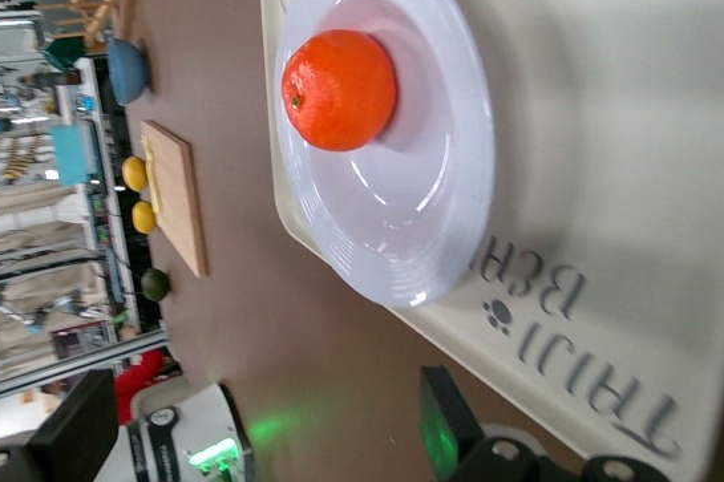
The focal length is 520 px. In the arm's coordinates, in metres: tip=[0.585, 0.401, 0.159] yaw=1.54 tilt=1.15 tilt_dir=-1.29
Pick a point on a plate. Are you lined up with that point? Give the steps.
Plate: pixel (396, 207)
Where the gripper would land if lowered straight down: (596, 258)
Error right in the image ≈ -0.142 m
Error up in the image ≈ -0.034 m (measured in the arm's xy plane; from this camera angle, the point appears above the landing spot)
Image right, in the arm's axes = (cos(yaw), sin(yaw)) = (cos(1.54), sin(1.54)) = (0.031, 1.000)
Image up, in the arm's axes = (-sin(yaw), cos(yaw)) = (-1.000, 0.031)
Move = error right × image right + error up × image up = -0.142 × (0.031, 1.000) + (-0.034) × (-1.000, 0.031) = (0.030, -0.143) m
Target = tip + move = (0.585, 0.401) + (0.030, -0.143) = (0.615, 0.258) m
Length of the move = √(0.030² + (-0.143)²) = 0.146 m
Lined up (within 0.02 m)? 0.146 ≥ 0.02, so no
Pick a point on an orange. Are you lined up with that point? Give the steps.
Orange: pixel (340, 84)
Where the gripper would land if lowered straight down: (596, 258)
Error right in the image ≈ -0.136 m
Error up in the image ≈ 0.058 m
Image right, in the arm's axes = (cos(yaw), sin(yaw)) = (cos(1.54), sin(1.54)) = (0.031, 1.000)
Image up, in the arm's axes = (-sin(yaw), cos(yaw)) = (-1.000, 0.031)
Move = error right × image right + error up × image up = -0.136 × (0.031, 1.000) + 0.058 × (-1.000, 0.031) = (-0.062, -0.134) m
Target = tip + move = (0.585, 0.401) + (-0.062, -0.134) = (0.523, 0.267) m
Length of the move = √((-0.062)² + (-0.134)²) = 0.148 m
Lined up (within 0.02 m)? 0.148 ≥ 0.02, so no
